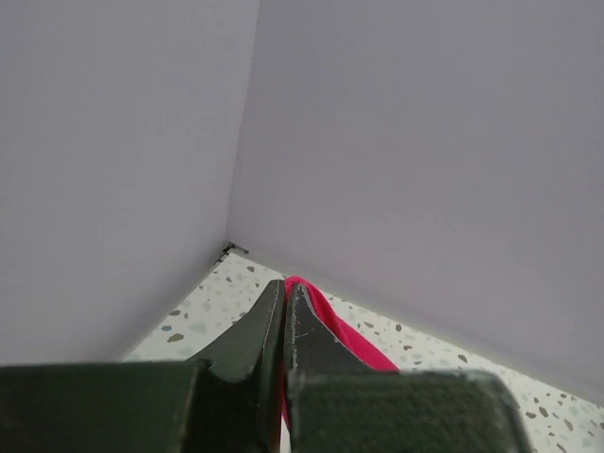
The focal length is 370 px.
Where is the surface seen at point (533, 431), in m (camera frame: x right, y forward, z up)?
(0.364, 0.587, -0.326)

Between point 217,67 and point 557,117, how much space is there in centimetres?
50.0

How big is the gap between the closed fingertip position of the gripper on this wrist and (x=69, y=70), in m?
0.325

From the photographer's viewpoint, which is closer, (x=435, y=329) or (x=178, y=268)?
(x=178, y=268)

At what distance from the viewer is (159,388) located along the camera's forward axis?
3.2 cm

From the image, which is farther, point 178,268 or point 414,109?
point 178,268

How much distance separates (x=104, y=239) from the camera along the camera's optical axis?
0.456 metres

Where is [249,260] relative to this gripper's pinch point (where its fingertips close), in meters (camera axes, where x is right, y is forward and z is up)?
(-0.117, 0.640, -0.041)

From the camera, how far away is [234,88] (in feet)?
2.037

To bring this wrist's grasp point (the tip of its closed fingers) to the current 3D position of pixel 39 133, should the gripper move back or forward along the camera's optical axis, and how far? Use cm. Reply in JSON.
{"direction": "forward", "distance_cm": 17.8}

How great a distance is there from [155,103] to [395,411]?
0.496 meters

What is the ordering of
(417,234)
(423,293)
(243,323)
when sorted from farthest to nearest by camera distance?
(423,293) > (417,234) > (243,323)

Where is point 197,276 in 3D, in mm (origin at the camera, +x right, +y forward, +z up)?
(-215, 717, -91)

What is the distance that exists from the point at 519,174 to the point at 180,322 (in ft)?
1.951

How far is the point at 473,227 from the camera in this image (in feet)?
2.063

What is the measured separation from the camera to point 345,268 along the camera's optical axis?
0.759 m

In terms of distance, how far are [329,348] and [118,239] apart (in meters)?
0.474

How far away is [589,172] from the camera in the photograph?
532 millimetres

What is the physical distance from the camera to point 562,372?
2.260ft

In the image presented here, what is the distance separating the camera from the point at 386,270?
727 millimetres

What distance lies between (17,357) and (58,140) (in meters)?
0.241

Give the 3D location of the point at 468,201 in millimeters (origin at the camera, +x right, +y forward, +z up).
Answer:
(268, 612, 47)

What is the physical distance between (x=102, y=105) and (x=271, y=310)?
37.3cm

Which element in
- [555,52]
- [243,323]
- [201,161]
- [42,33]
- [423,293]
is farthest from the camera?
[423,293]

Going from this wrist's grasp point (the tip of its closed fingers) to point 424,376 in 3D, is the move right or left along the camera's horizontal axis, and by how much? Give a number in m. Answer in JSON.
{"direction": "right", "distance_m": 0.019}

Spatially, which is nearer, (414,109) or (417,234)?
(414,109)

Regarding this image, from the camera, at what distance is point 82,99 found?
0.354 meters
